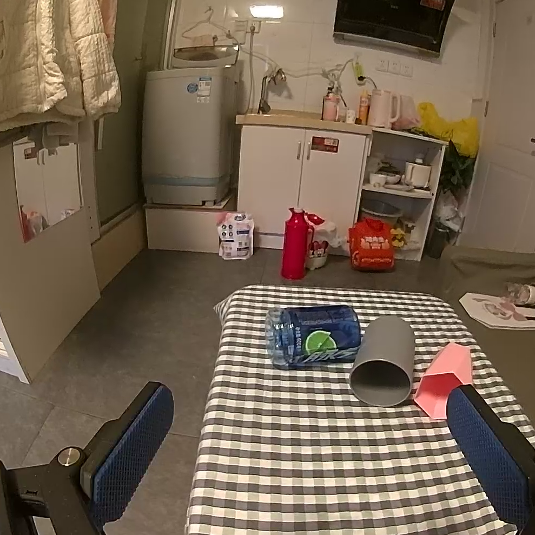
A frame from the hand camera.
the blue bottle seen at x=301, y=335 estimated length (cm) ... 12
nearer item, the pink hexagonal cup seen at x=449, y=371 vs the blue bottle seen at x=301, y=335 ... pink hexagonal cup
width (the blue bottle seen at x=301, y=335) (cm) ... 7
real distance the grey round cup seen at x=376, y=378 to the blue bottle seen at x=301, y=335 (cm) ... 11
